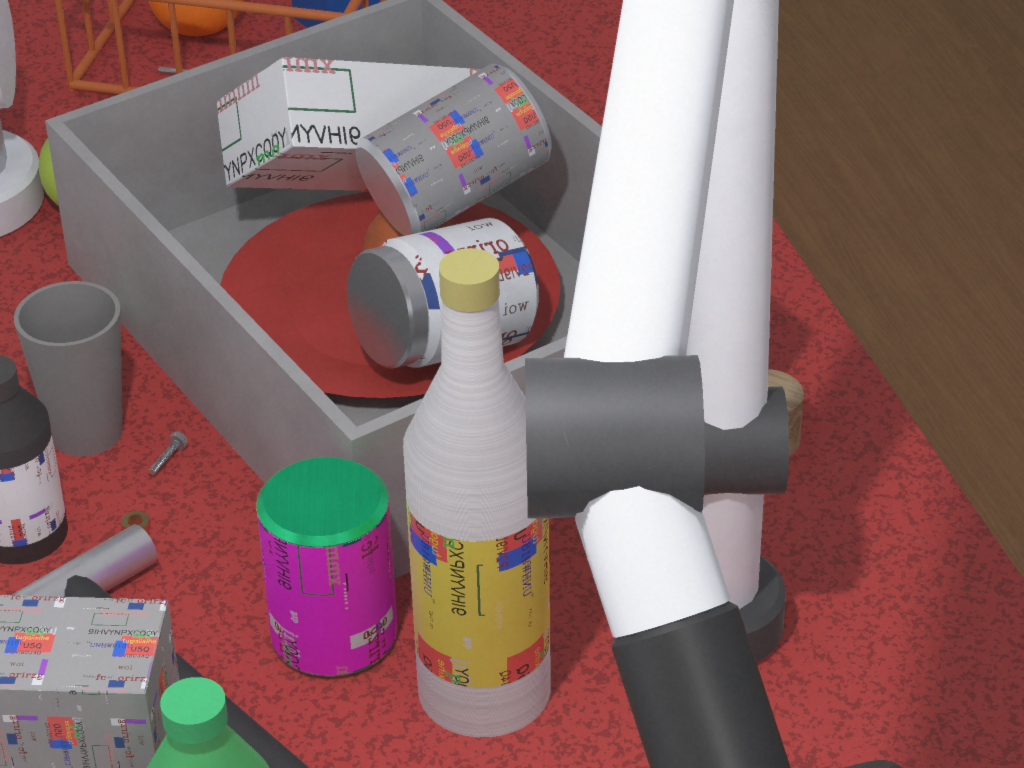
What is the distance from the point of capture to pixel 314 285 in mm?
1737

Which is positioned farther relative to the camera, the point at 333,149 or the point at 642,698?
the point at 333,149

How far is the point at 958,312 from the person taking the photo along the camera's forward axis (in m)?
2.860

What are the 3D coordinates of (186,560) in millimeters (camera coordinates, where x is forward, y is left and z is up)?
(1537, 197, -107)

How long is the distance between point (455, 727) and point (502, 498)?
0.575ft

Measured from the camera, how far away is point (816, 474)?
1587 millimetres

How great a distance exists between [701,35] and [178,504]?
2.188ft

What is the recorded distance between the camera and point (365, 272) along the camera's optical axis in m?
1.609

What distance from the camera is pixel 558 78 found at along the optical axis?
1946 mm

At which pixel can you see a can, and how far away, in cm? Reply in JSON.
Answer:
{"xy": [454, 150], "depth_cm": 162.0}

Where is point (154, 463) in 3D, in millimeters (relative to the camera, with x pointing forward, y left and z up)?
(1595, 225, -50)

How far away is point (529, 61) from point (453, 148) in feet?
1.192

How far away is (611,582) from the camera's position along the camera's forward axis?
3.008ft

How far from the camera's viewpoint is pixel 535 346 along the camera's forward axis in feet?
5.535

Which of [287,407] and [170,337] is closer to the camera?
[287,407]

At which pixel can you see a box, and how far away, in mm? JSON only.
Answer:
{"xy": [317, 119], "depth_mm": 1660}

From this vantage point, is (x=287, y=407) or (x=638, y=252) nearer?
(x=638, y=252)

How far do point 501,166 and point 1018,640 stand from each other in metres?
0.449

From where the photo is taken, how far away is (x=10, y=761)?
125.5 centimetres
